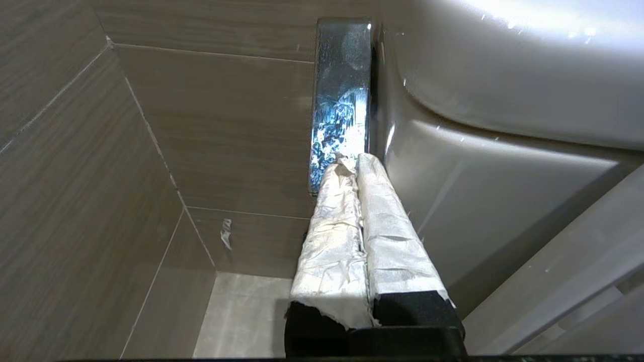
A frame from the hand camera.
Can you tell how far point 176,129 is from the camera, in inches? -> Approximately 18.9 in
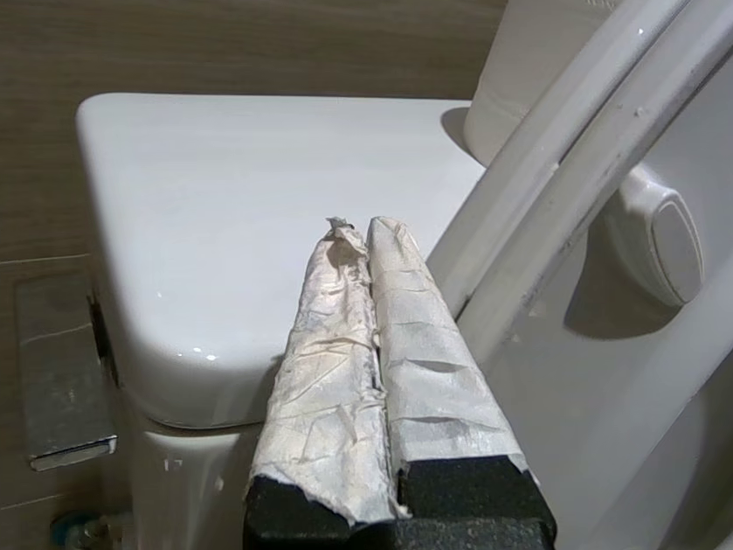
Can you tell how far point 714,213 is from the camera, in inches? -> Approximately 5.5 in
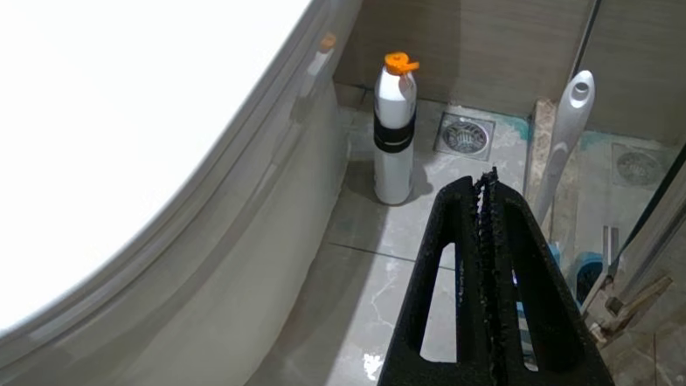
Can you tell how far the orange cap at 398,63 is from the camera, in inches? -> Approximately 29.0 in
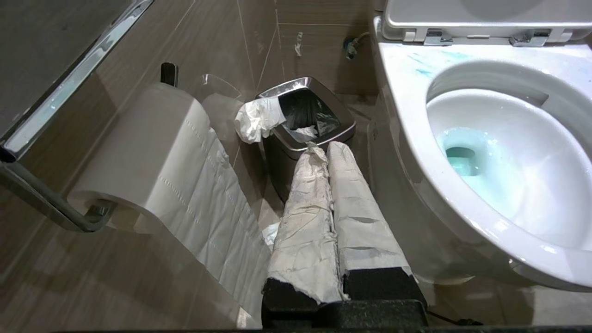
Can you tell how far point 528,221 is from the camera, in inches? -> Approximately 20.4 in
